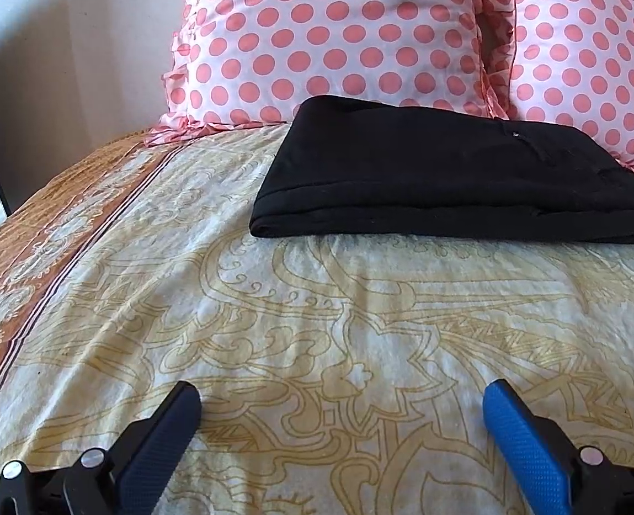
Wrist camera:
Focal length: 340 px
Query: distance from camera to the black fabric pants at (461,182) in cm? Just the number.
Result: 17.4
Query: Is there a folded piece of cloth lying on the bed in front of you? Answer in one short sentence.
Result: Yes, a folded piece of cloth is lying on the bed.
Query: How far away from the viewer does the spot at (445,60) sit in cm? Just the number.
Result: 35.5
Query: Which is the far one, the spot at (292,133) or the spot at (346,286)?
Result: spot at (292,133)
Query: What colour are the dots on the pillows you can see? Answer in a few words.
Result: Coral pink.
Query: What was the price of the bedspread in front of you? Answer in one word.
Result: Unknown
